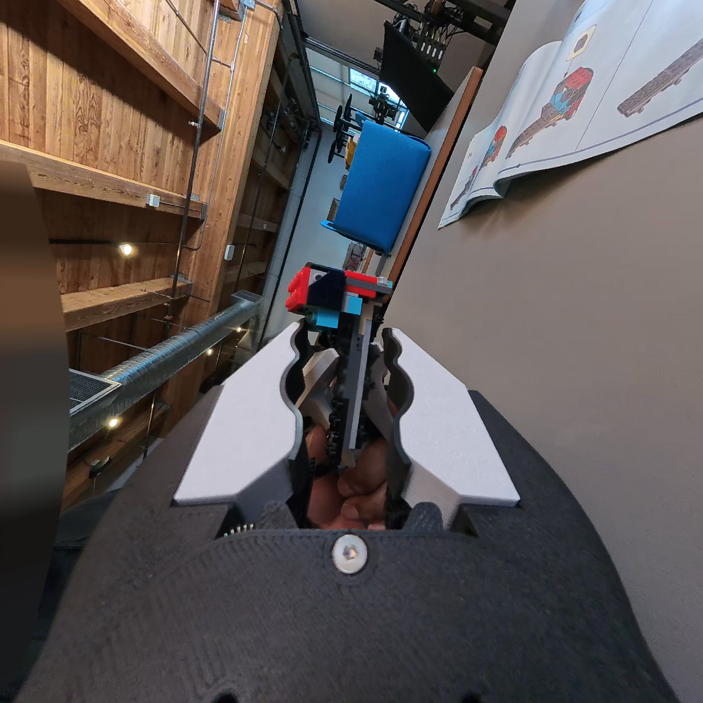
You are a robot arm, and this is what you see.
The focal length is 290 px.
The photo places the point at <75, 33> at a depth of 2.26 m.
The point at <454, 16> appears at a camera distance of 2.00 m.
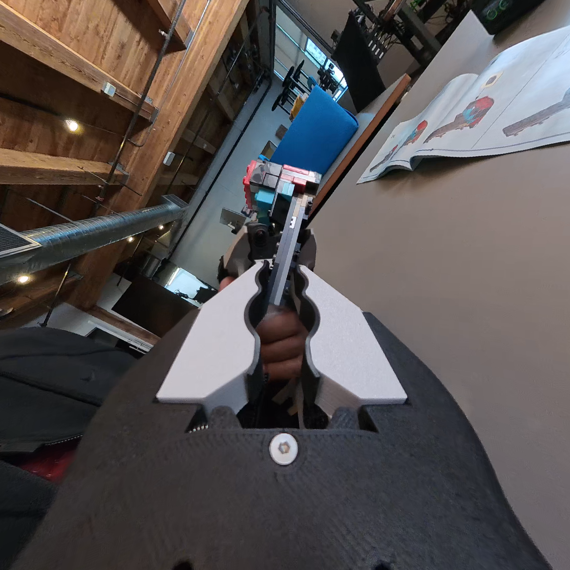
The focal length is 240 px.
The photo places the point at <59, 50> at a depth of 2.18 m.
The point at <130, 174> appears at a camera distance of 4.29 m.
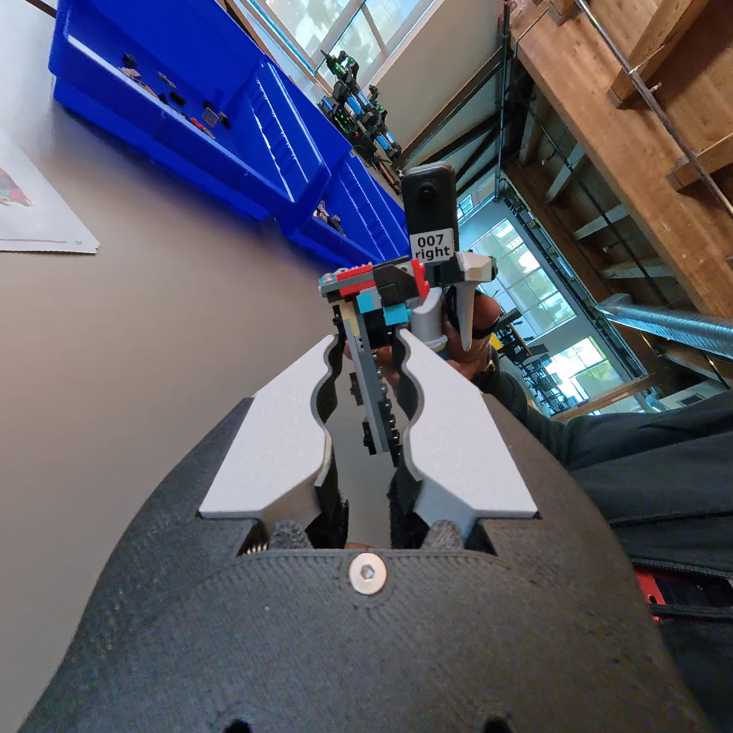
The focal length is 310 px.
The photo places the point at <301, 152> at a depth of 0.37 m.
The point at <644, 649> appears at a camera distance of 0.05 m.
